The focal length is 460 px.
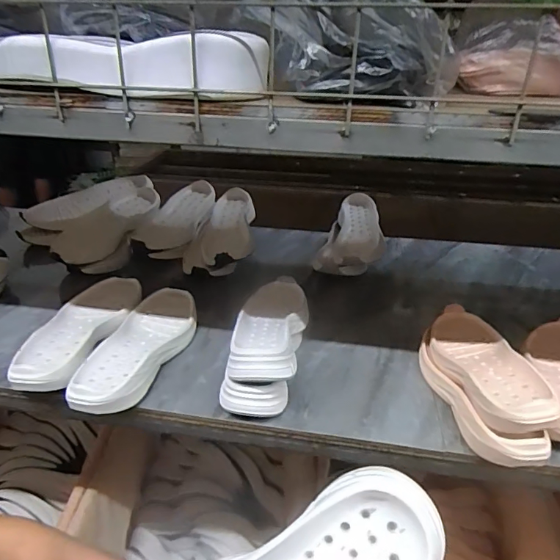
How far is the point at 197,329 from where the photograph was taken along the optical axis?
76.8 cm

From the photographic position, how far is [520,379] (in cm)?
57.5

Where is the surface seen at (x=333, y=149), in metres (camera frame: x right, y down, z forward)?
(0.048, -0.117, 0.407)

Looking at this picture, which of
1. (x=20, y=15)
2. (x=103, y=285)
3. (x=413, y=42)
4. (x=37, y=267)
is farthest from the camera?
(x=37, y=267)

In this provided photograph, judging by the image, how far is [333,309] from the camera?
91.0 cm

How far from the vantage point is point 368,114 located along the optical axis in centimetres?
39.4

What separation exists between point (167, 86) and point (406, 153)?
0.724 feet

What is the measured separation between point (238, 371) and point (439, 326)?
347mm

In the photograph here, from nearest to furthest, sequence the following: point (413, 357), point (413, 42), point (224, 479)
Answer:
point (413, 42) → point (413, 357) → point (224, 479)

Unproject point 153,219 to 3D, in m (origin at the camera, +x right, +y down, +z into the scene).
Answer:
(-0.287, -0.139, 1.024)

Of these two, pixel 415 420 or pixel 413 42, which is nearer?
pixel 413 42

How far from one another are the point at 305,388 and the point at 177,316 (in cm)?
25.8

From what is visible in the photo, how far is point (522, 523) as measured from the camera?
3.630 feet

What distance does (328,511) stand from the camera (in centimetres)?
32.5

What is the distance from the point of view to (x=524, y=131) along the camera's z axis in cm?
38.2

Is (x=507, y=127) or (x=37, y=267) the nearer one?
(x=507, y=127)

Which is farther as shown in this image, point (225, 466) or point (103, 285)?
point (225, 466)

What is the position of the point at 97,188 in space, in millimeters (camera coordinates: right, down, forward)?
(-475, -239, 1161)

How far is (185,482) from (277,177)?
57.47 inches

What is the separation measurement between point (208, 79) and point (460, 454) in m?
0.507

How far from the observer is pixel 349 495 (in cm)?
32.4

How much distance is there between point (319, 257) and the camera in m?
0.955

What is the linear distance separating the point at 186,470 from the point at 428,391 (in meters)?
0.787
